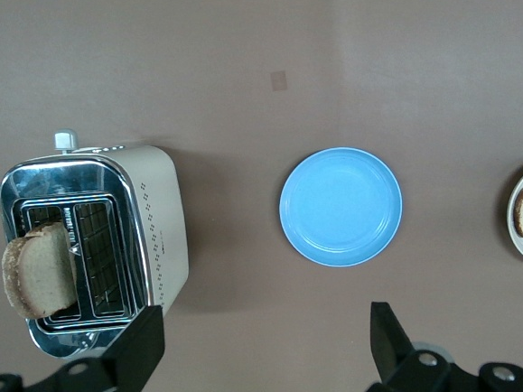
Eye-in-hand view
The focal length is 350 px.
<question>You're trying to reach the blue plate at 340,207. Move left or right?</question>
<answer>right</answer>
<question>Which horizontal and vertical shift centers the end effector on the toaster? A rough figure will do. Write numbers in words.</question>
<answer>nineteen centimetres left; two centimetres up</answer>
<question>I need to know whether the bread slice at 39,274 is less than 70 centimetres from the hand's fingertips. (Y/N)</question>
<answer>Y</answer>
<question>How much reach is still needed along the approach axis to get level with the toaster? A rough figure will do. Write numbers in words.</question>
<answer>twenty-three centimetres</answer>
